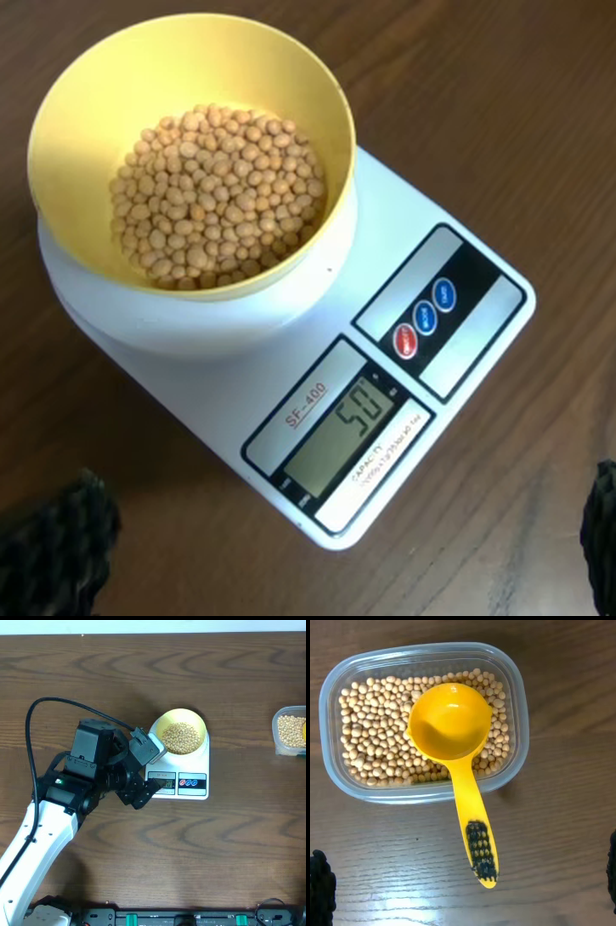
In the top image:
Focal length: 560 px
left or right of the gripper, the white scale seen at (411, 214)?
right
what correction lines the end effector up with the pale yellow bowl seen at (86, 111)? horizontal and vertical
left 108 millimetres, up 46 millimetres
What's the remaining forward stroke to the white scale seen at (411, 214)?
about 189 millimetres
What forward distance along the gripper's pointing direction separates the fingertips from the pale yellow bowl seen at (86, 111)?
about 162 millimetres
